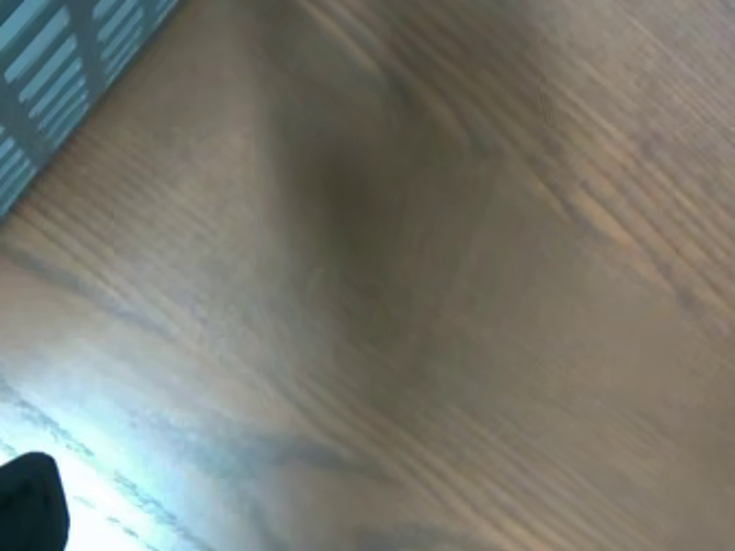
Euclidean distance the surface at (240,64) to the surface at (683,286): 296 millimetres.
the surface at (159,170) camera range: 373 millimetres.
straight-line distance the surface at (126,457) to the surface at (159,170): 145 millimetres.
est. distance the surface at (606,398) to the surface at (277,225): 216 millimetres.
